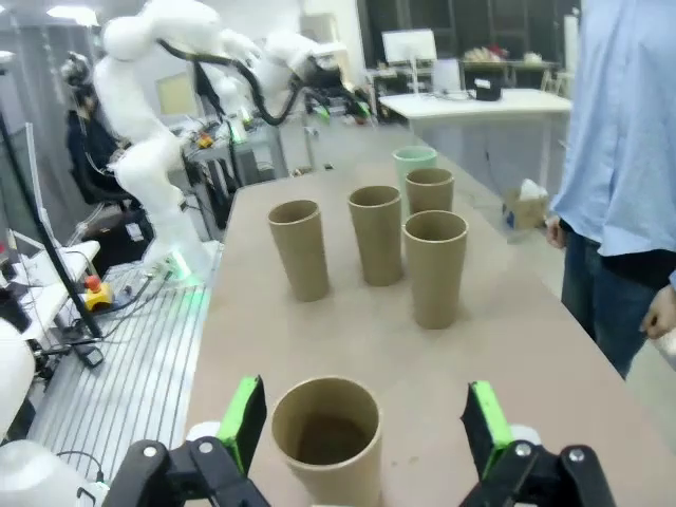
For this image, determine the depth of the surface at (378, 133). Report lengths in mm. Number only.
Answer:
4827
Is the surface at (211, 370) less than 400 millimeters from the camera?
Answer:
nope
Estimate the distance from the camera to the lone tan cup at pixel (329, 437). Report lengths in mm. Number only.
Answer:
339
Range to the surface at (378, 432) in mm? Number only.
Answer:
256
